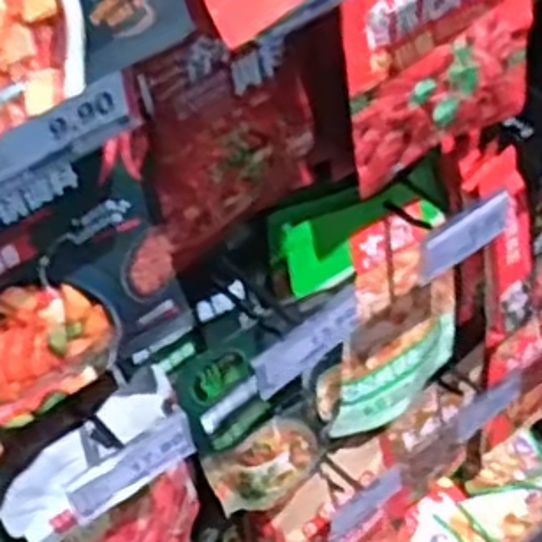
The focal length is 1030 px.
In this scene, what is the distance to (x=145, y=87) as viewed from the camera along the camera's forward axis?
67.6cm

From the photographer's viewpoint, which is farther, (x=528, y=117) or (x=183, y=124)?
(x=528, y=117)

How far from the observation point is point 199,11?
0.504m

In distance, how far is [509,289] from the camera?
1023 mm

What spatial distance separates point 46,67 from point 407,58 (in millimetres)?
376

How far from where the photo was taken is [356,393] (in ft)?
3.373

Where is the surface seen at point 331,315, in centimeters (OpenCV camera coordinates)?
(4.6, 3.5, 78.9)

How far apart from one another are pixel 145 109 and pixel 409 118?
21.5 cm

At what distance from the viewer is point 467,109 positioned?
0.817 m

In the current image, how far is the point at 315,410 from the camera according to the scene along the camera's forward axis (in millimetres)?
967

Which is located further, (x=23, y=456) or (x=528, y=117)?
(x=528, y=117)

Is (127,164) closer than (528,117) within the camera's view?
Yes

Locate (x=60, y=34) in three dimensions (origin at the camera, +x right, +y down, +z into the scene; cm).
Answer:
(-8.8, -9.8, 44.5)

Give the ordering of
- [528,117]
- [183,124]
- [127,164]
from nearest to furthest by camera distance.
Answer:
[127,164], [183,124], [528,117]

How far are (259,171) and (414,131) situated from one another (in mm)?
121

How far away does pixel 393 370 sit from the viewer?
1.050 metres

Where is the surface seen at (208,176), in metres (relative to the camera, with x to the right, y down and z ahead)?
(-0.046, -0.067, 0.762)

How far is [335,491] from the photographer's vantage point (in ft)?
3.617

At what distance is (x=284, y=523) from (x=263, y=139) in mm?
495

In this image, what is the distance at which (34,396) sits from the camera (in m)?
0.678

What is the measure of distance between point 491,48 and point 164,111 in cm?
26.2

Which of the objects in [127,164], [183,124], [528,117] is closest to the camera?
[127,164]

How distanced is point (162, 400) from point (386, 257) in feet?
0.845
